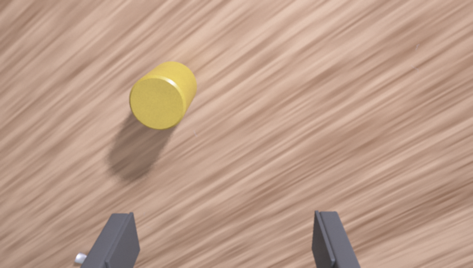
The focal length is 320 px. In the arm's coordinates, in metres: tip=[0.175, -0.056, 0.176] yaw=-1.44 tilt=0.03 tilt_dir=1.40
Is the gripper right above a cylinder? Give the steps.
Cylinder: pixel (163, 95)
Spot straight below the gripper: (236, 126)
Gap right in the image ≈ -0.041 m
Gap up in the image ≈ 0.038 m
Image right, in the arm's axes = (cos(yaw), sin(yaw)) = (cos(-1.44), sin(-1.44)) = (0.130, -0.991)
Image up, in the arm's axes = (-sin(yaw), cos(yaw)) = (0.991, 0.130)
Move = gap right * image right + gap up * image up = -0.041 * (0.130, -0.991) + 0.038 * (0.991, 0.130) = (0.032, 0.046) m
New position = tip + move = (0.175, -0.056) + (0.032, 0.046) = (0.207, -0.010) m
Distance to move = sqrt(0.032^2 + 0.046^2) = 0.056 m
Lined up (within 0.02 m)? 0.056 >= 0.02, so no
